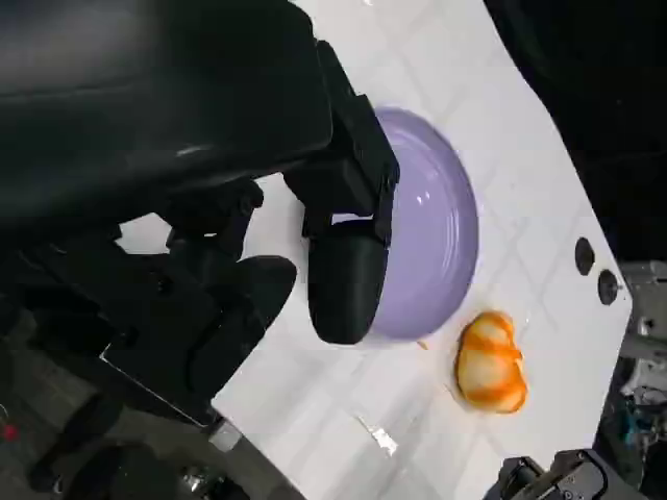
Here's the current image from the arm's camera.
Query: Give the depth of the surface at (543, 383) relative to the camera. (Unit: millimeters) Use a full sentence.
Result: The camera sees the surface at (543, 383) at a depth of 520 millimeters.
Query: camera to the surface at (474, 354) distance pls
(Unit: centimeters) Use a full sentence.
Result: The surface at (474, 354) sits 40.6 centimeters from the camera.
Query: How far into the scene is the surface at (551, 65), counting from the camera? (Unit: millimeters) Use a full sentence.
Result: The camera is separated from the surface at (551, 65) by 773 millimeters.
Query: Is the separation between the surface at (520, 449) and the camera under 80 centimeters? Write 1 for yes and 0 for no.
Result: 1
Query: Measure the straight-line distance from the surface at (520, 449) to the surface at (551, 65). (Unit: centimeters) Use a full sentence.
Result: Measured point to point, the surface at (520, 449) and the surface at (551, 65) are 68.8 centimeters apart.
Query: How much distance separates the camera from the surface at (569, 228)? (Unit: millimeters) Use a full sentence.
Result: The surface at (569, 228) appears at a camera distance of 585 millimeters.
